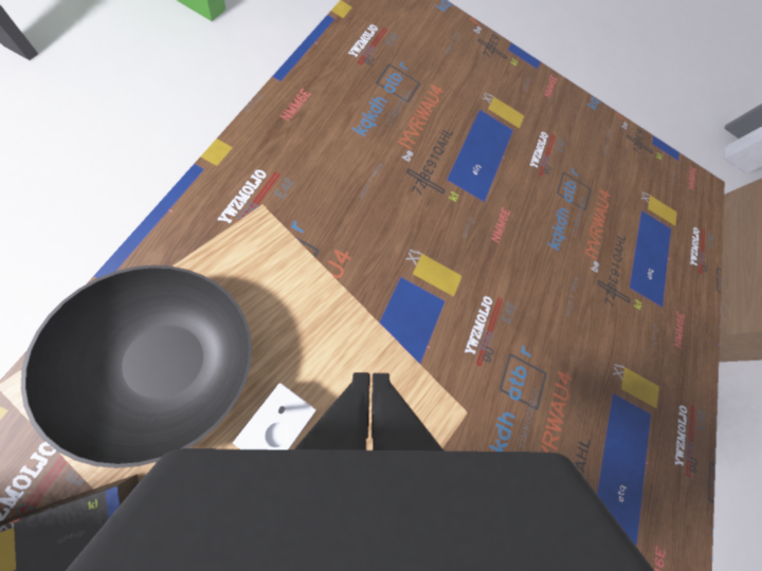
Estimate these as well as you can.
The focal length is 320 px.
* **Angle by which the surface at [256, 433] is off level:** 0 deg
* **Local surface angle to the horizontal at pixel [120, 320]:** 33 deg
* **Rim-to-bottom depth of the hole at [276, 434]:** 0.8cm
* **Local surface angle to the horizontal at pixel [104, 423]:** 41 deg
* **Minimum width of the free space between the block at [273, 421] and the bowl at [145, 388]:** 2.2cm
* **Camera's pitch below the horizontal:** 68 deg
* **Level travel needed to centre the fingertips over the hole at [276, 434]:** 6.3cm
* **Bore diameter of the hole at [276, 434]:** 2.2cm
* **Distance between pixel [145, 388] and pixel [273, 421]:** 13.0cm
